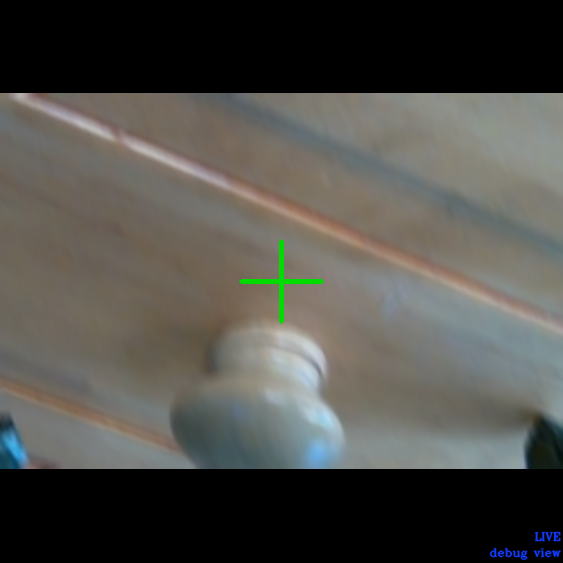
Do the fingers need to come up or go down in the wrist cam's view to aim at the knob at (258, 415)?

up

